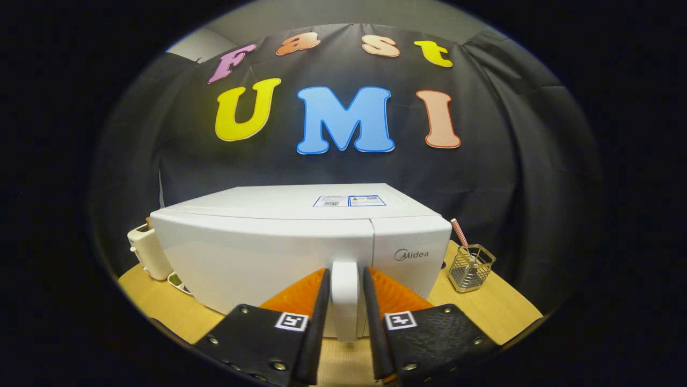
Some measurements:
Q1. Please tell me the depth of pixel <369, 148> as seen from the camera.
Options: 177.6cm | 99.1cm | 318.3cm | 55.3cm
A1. 55.3cm

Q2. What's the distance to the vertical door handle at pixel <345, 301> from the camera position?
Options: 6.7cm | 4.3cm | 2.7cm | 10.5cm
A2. 10.5cm

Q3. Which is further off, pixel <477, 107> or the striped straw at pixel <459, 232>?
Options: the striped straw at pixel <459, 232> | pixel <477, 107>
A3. pixel <477, 107>

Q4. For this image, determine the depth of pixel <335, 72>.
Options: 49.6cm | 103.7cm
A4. 49.6cm

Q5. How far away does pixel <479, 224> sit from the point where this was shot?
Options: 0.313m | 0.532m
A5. 0.532m

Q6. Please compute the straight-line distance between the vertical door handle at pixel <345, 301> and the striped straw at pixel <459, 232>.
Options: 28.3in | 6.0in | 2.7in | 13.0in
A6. 13.0in

